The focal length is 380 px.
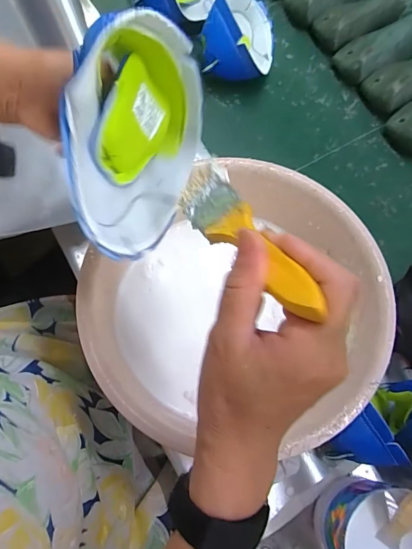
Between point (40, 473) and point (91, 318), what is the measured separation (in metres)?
0.15

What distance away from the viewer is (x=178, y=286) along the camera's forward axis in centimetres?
46.0

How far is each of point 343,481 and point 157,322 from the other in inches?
11.12

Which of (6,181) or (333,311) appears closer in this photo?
(333,311)

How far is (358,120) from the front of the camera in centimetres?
67.7

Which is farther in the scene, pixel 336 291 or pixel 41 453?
pixel 41 453

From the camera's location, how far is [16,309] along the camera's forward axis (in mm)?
499

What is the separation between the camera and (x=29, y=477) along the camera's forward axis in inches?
9.89

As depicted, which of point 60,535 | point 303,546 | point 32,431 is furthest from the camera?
point 303,546

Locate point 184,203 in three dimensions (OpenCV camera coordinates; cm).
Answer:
(-1.7, -5.1, 28.2)

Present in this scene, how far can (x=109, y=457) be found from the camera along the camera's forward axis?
0.41 metres

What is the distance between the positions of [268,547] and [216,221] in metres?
0.38

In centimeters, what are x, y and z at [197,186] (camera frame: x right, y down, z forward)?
(-0.8, -6.2, 28.0)

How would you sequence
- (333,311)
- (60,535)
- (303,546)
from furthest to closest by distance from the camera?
(303,546) > (60,535) > (333,311)

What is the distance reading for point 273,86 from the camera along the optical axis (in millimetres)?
683

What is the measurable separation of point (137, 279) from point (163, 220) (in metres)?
0.15

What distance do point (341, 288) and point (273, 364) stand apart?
48 millimetres

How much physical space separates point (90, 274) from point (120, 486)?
23.4cm

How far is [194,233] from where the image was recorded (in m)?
0.48

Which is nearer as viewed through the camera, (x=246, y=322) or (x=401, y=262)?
(x=246, y=322)

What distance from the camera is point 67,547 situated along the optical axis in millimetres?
264

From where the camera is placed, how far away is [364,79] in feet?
2.23

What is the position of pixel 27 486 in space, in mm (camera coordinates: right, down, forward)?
(-123, 146, 245)
